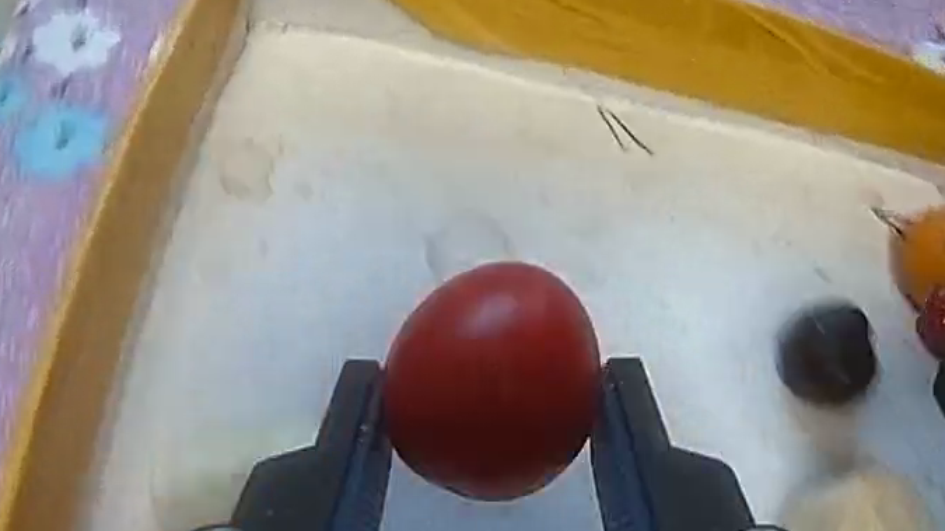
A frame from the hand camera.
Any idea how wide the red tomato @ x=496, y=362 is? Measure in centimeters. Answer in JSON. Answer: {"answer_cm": 2.8}
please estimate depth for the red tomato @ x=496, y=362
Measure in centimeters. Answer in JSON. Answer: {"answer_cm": 10.4}
